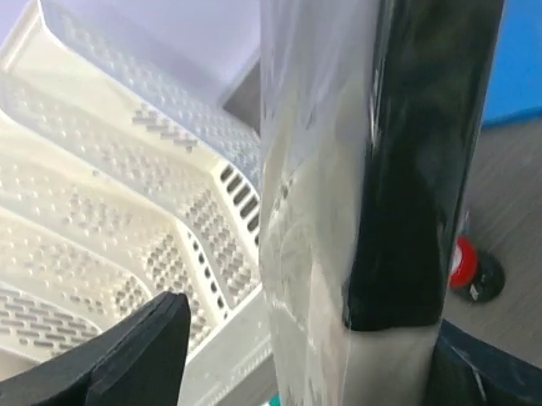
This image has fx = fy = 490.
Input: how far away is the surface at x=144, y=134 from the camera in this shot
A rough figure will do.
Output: The surface at x=144, y=134 is at a depth of 57 cm.
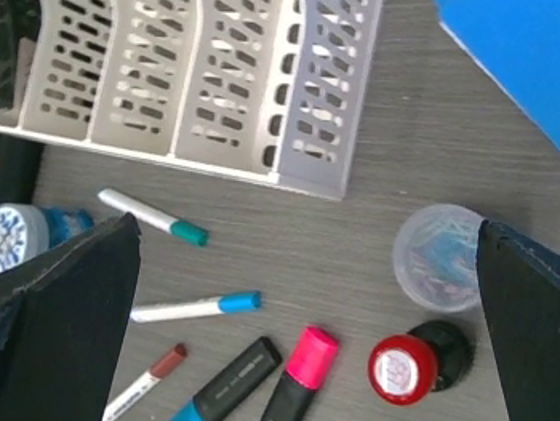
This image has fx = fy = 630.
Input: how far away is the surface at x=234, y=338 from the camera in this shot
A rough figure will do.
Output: The surface at x=234, y=338 is at a depth of 47 cm.
